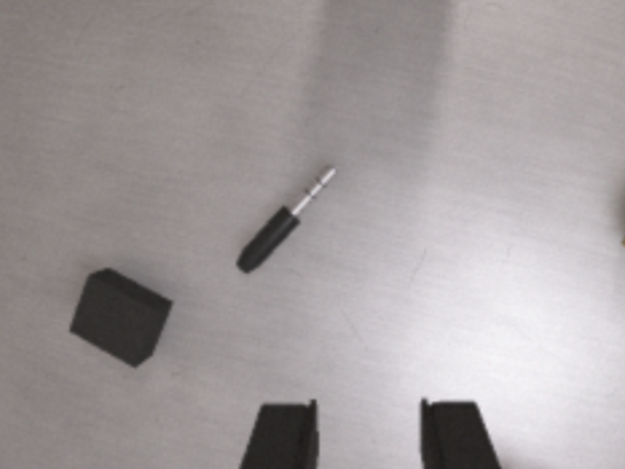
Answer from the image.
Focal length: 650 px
1. Need depth of the plug at <282, 223> from the camera.
Roughly 30.3 cm.
2. How far does the camera sit from pixel <401, 272>?
Roughly 30.9 cm.
3. what is distance of pixel <315, 38> to the camera
Roughly 30.4 cm.
4. So how far away from us is pixel <476, 65> in this picture?
Roughly 29.5 cm.
5. Looking at this photo, what's the depth of pixel <559, 92>?
Roughly 29.1 cm.
6. What's the depth to pixel <588, 71>?
Roughly 28.8 cm.
7. How far back from the lens is pixel <181, 143>?
Roughly 31.8 cm.
